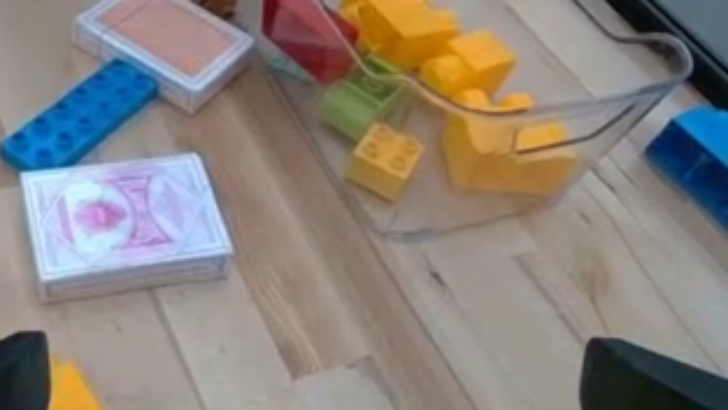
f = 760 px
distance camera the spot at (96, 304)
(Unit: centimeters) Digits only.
34.0
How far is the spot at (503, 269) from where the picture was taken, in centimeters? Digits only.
43.4
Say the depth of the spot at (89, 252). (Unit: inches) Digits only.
13.2
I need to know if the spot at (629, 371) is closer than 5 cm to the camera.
no
